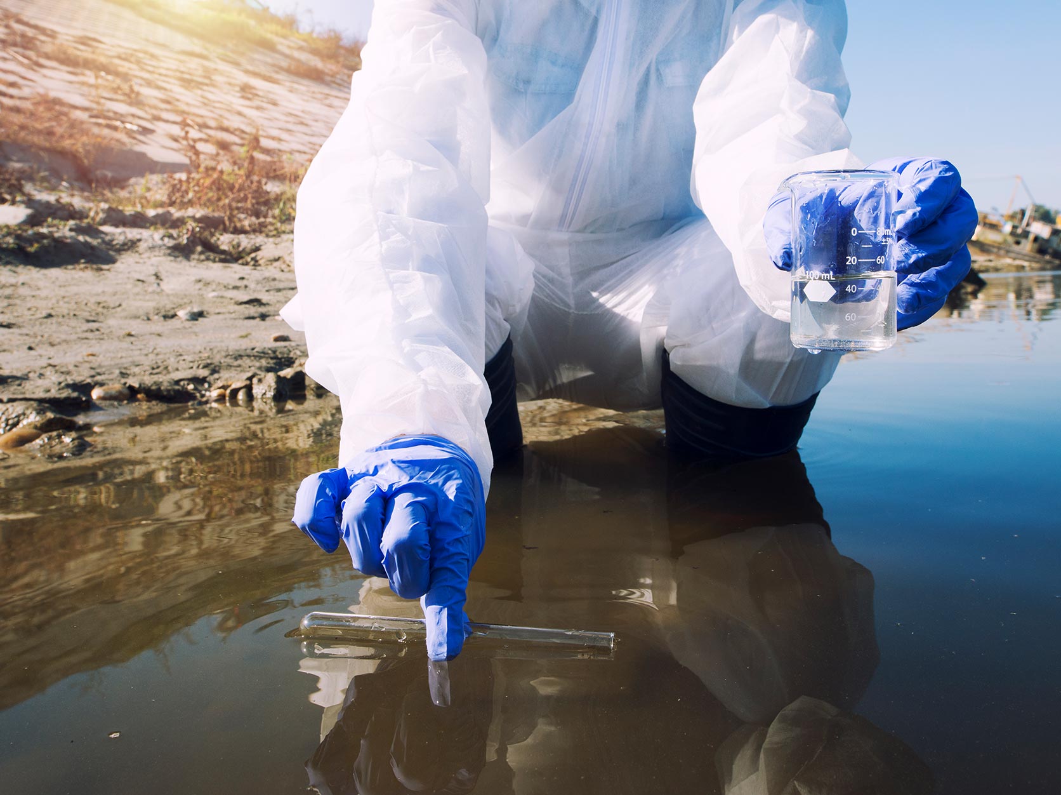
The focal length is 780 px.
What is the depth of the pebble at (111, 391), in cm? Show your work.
Edges: (91, 391), (131, 393)
True size ≈ 12.4 cm
Size in pixels = √((131 − 91)² + (393 − 391)²) = 40 px
Depth = focal length × true size ÷ size in pixels = 780 × 12.4 ÷ 40 = 241.8 cm
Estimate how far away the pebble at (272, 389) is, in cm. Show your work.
Edges: (252, 388), (288, 388)
True size ≈ 11.8 cm
Size in pixels = 288 − 252 = 36 px
Depth = focal length × true size ÷ size in pixels = 780 × 11.8 ÷ 36 = 255.7 cm
